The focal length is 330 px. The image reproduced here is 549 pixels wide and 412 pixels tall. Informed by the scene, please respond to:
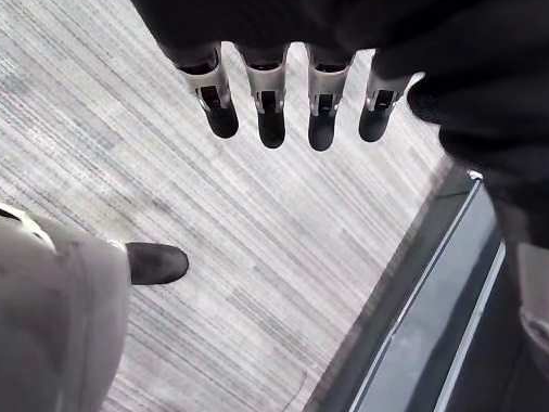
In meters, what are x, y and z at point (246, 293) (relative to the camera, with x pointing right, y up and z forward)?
(-0.051, -0.165, 0.617)

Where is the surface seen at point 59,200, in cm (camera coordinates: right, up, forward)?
(-32.3, 0.7, 53.7)

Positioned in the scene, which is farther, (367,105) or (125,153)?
(125,153)

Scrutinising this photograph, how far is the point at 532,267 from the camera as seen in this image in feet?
0.23

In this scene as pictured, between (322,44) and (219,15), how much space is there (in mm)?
26

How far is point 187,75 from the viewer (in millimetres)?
124

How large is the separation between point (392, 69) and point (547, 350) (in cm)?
8.6

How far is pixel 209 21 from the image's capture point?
8.0cm

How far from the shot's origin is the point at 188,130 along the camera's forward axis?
63.0cm

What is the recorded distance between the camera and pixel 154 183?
59.4 cm

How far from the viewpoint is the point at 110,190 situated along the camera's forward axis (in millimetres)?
568

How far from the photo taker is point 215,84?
0.13m

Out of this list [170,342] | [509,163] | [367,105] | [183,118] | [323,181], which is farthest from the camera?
[323,181]

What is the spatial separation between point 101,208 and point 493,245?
798 millimetres

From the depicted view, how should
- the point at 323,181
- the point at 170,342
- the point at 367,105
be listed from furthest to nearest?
the point at 323,181 → the point at 170,342 → the point at 367,105

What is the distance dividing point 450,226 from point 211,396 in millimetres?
583

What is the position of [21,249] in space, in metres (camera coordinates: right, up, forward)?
(-0.127, -0.023, 0.179)

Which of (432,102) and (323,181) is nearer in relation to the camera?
(432,102)

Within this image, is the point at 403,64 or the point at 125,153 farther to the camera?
the point at 125,153

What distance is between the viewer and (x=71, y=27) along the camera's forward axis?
590mm

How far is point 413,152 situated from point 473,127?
86.6 centimetres

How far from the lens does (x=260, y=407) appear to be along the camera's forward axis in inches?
23.05

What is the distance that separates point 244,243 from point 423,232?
43.4 cm
